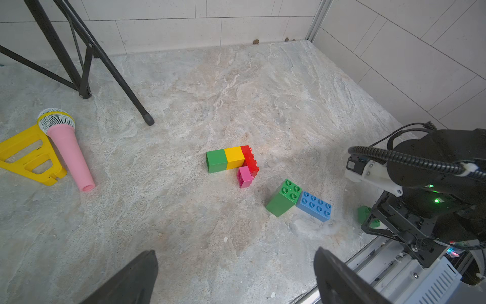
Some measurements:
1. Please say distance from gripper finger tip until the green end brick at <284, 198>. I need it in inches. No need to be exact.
8 in
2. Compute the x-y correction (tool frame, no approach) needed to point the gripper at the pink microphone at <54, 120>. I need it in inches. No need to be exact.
13 in left, then 0 in up
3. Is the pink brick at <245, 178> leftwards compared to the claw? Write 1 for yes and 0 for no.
0
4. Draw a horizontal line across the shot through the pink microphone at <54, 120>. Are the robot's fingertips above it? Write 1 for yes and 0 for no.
0
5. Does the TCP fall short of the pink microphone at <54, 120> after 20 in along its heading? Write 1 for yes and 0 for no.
0
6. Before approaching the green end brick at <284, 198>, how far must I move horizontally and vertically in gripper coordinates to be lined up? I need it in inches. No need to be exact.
3 in right, then 4 in down
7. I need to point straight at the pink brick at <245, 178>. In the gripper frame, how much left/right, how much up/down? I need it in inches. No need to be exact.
1 in right, then 4 in down
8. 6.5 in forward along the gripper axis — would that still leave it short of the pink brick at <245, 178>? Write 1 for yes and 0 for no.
1
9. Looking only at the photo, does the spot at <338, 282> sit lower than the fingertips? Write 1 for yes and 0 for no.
1
